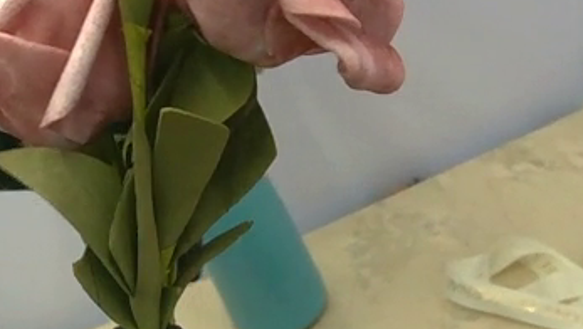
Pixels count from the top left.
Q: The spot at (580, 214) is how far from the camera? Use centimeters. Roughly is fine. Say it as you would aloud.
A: seventy-three centimetres
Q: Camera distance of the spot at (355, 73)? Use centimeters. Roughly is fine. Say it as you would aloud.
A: twelve centimetres
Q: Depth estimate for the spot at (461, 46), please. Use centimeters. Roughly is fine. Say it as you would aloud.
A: eighty-two centimetres
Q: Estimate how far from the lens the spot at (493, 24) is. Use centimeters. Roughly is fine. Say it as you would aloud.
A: eighty-two centimetres
